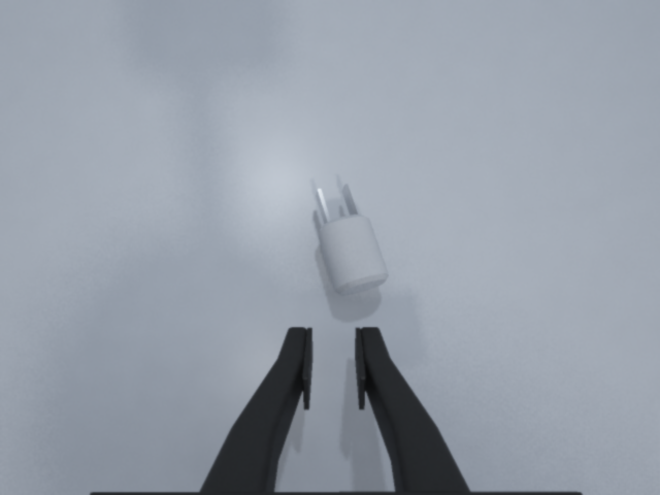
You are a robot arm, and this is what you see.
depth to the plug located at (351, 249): 6.0 inches
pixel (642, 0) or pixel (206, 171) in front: pixel (206, 171)
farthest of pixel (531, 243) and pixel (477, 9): pixel (477, 9)
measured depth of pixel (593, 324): 7.2 inches
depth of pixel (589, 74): 9.8 inches
